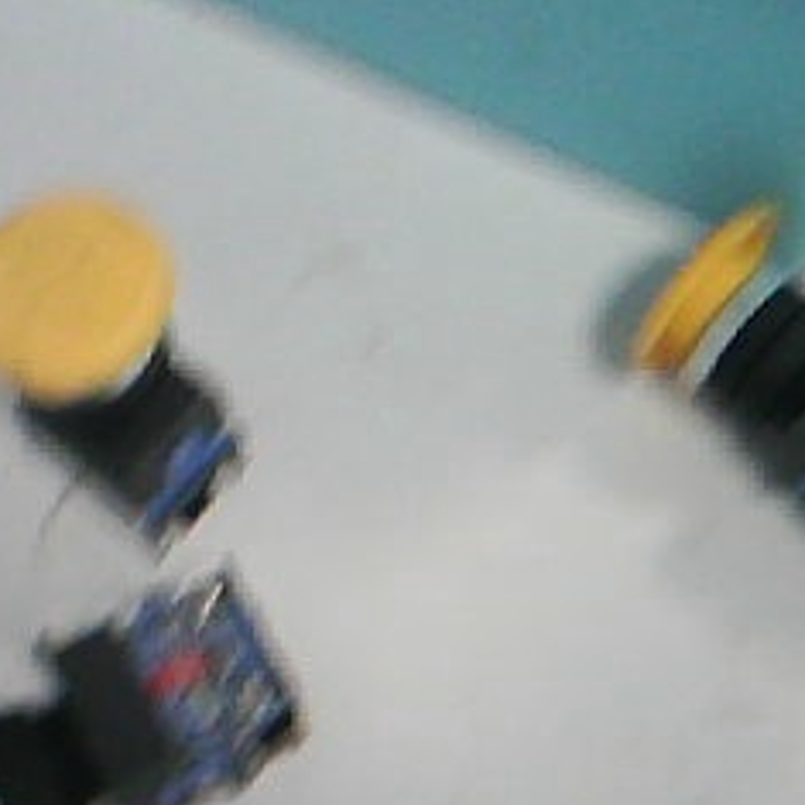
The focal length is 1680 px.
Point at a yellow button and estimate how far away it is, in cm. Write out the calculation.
Location: (70, 279)
Edges: (0, 376), (136, 212)
Size in pixels = √((136 − 0)² + (376 − 212)²) = 213 px
Physical size ≈ 4.0 cm
Depth = focal length × physical size / size in pixels = 1680 × 4.0 / 213 = 31.5 cm
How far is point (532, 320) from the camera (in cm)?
38.6
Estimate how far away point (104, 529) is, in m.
0.380
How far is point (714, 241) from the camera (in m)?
0.349
